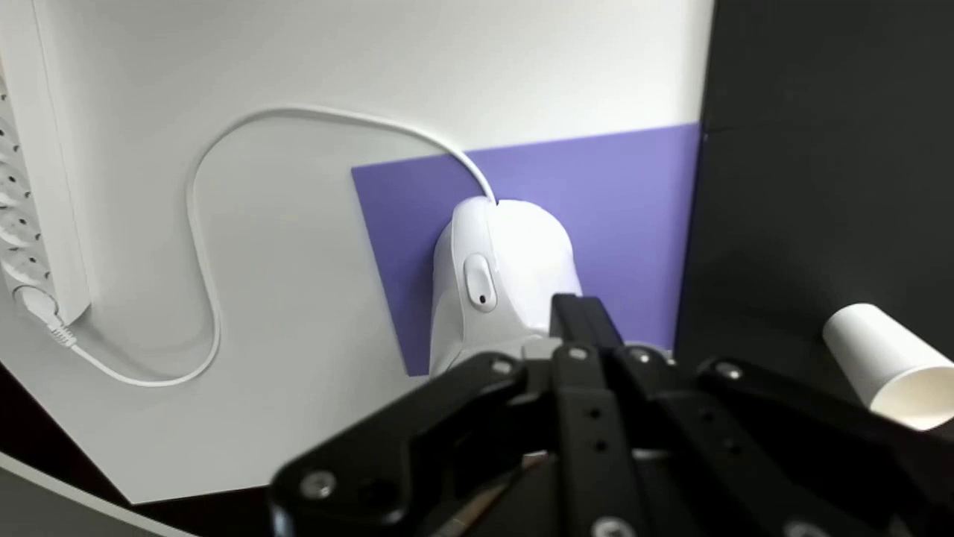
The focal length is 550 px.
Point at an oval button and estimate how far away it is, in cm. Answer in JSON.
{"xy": [480, 283], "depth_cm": 34.9}
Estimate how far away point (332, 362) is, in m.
0.614
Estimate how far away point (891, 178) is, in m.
0.488
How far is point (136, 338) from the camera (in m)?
0.592
